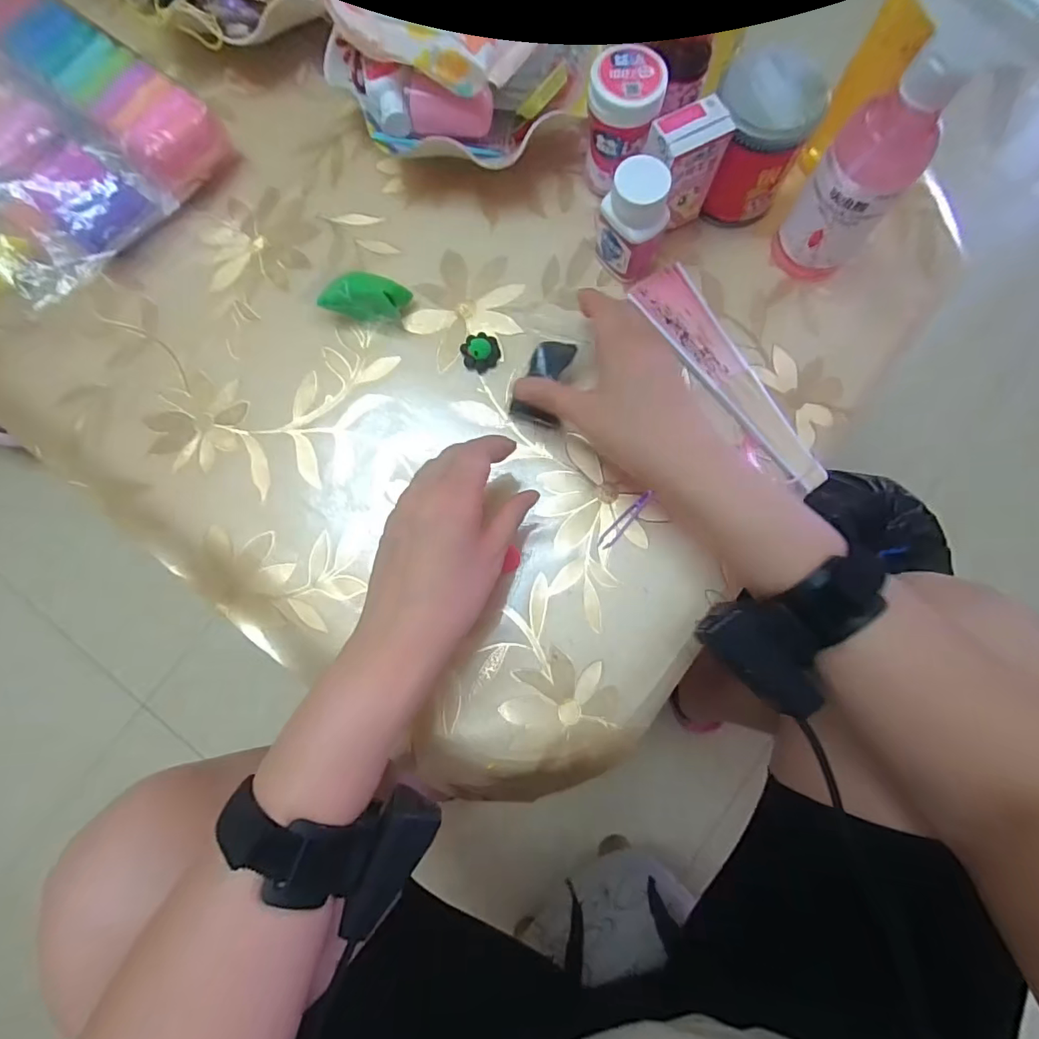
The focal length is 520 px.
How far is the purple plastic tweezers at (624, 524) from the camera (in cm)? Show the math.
Edges: (650, 493), (599, 549)
Actual span across the view ~ 5.7 cm
Apparent span = sqrt((650 - 599)**2 + (549 - 493)**2) = 76 px
Distance from the camera = focal length * actual span / apparent span = 520 * 5.7 / 76 = 39.0 cm
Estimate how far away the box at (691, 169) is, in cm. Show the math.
Edges: (664, 114), (696, 218)
Actual span across the view ~ 8.3 cm
Apparent span = sqrt((696 - 664)**2 + (218 - 114)**2) = 109 px
Distance from the camera = focal length * actual span / apparent span = 520 * 8.3 / 109 = 39.6 cm
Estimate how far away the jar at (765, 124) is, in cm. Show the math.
Edges: (801, 54), (705, 218)
Actual span across the view ~ 14.6 cm
Apparent span = sqrt((801 - 705)**2 + (218 - 54)**2) = 190 px
Distance from the camera = focal length * actual span / apparent span = 520 * 14.6 / 190 = 40.0 cm
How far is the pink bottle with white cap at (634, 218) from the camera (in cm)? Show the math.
Edges: (655, 157), (610, 272)
Actual span across the view ~ 9.4 cm
Apparent span = sqrt((655 - 610)**2 + (272 - 157)**2) = 123 px
Distance from the camera = focal length * actual span / apparent span = 520 * 9.4 / 123 = 39.7 cm
